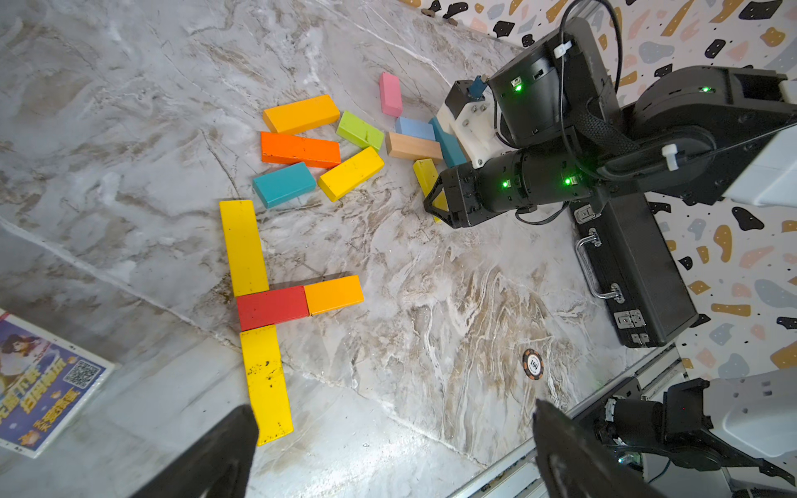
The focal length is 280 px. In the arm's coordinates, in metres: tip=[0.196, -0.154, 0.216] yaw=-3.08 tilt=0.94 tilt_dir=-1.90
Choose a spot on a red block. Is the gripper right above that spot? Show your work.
Red block: pixel (272, 306)
Going straight down, the gripper lands at: (293, 391)
Error right in the image ~ -0.030 m
Error up in the image ~ 0.069 m
Image right, in the arm's axes = (cos(yaw), sin(yaw)) = (cos(-3.08), sin(-3.08)) = (-0.998, -0.062)
Image up, in the arm's axes = (-sin(yaw), cos(yaw)) = (0.062, -0.998)
Move = error right * image right + error up * image up = -0.030 * (-0.998, -0.062) + 0.069 * (0.062, -0.998) = (0.034, -0.067) m
New position = tip + move = (0.196, -0.154) + (0.034, -0.067) = (0.230, -0.221) m
Length of the move = sqrt(0.034**2 + (-0.067)**2) = 0.075 m
Lined up (within 0.02 m)? 0.075 >= 0.02, so no
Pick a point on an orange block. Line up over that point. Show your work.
Orange block: pixel (286, 149)
Going straight down, the gripper lands at: (293, 391)
Error right in the image ~ -0.039 m
Error up in the image ~ 0.237 m
Image right, in the arm's axes = (cos(yaw), sin(yaw)) = (cos(-3.08), sin(-3.08)) = (-0.998, -0.062)
Image up, in the arm's axes = (-sin(yaw), cos(yaw)) = (0.062, -0.998)
Move = error right * image right + error up * image up = -0.039 * (-0.998, -0.062) + 0.237 * (0.062, -0.998) = (0.054, -0.234) m
New position = tip + move = (0.196, -0.154) + (0.054, -0.234) = (0.250, -0.388) m
Length of the move = sqrt(0.054**2 + (-0.234)**2) = 0.240 m
Lined up already (within 0.02 m)? 0.240 >= 0.02, so no
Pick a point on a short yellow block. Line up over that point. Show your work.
Short yellow block: pixel (300, 116)
Going straight down, the gripper lands at: (293, 391)
Error right in the image ~ -0.030 m, after correcting for the viewing angle (in raw pixels, the point is right of the landing spot)
Error up in the image ~ 0.285 m
Image right, in the arm's axes = (cos(yaw), sin(yaw)) = (cos(-3.08), sin(-3.08)) = (-0.998, -0.062)
Image up, in the arm's axes = (-sin(yaw), cos(yaw)) = (0.062, -0.998)
Move = error right * image right + error up * image up = -0.030 * (-0.998, -0.062) + 0.285 * (0.062, -0.998) = (0.048, -0.283) m
New position = tip + move = (0.196, -0.154) + (0.048, -0.283) = (0.244, -0.437) m
Length of the move = sqrt(0.048**2 + (-0.283)**2) = 0.287 m
Lined up already (within 0.02 m)? 0.287 >= 0.02, so no
